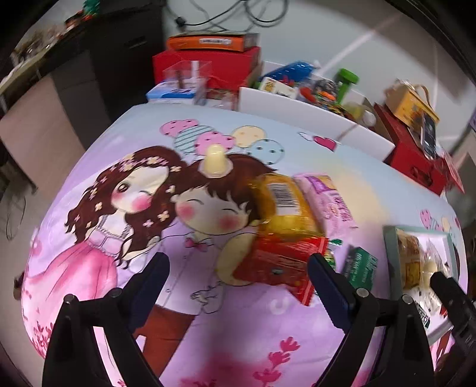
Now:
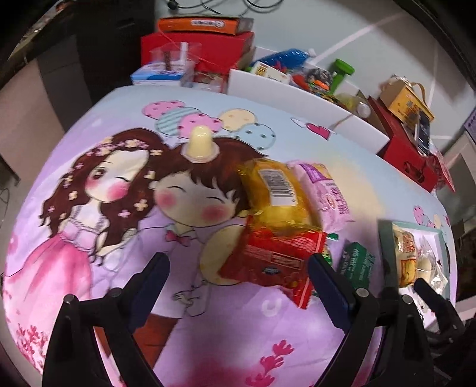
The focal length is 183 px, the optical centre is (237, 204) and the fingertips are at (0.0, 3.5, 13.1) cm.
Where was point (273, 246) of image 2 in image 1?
[280, 250]
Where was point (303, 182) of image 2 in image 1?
[309, 193]
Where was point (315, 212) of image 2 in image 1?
[319, 220]
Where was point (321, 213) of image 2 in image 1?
[325, 221]
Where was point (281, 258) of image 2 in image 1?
[286, 260]
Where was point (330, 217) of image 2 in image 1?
[333, 225]
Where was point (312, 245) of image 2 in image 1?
[315, 249]
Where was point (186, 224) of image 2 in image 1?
[204, 232]
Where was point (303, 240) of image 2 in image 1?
[306, 245]
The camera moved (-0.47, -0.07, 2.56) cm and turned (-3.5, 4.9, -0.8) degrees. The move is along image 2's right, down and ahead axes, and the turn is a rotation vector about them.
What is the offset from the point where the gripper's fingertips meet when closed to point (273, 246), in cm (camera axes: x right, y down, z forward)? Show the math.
In image 1: (280, 250)
Lens distortion: small
Without the rotation = (280, 250) rotated by (3.5, -4.9, 0.8) degrees = (263, 238)
Disparity in x = 263 - 273 = -10 px
Pixels from centre = 263 - 237 = 26 px
Depth = (focal length * move right - pixels from centre * move ahead) / disparity = (183 * (-0.47) - 26 * 2.56) / (-10) = (-86.01 - 66.56) / (-10) = -152.57 / (-10) = 15.3 cm
Right of the camera = (x - centre x) * depth / focal length = (273 - 237) * 15.3 / 183 = 3.0 cm
Down from the camera = (y - centre y) * depth / focal length = (246 - 204) * 15.3 / 183 = 3.5 cm
Offset = (right, down, depth) - fingertips = (3.0, 3.5, 15.3) - (0.0, 3.5, 13.1) = (3.0, 0.0, 2.2) cm
If I closed now, would that point be between the fingertips? no
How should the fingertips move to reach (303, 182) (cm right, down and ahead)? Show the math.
In image 1: (309, 193)
Lens distortion: too large to triangulate
Depth ~ 21.1 cm
Right of the camera ~ 8.0 cm
Down from the camera ~ -2.7 cm
Offset = (right, down, depth) - fingertips = (8.0, -2.7, 21.1) - (0.0, 3.5, 13.1) = (8.0, -6.2, 8.0) cm
If I closed now, would that point be between the fingertips? no
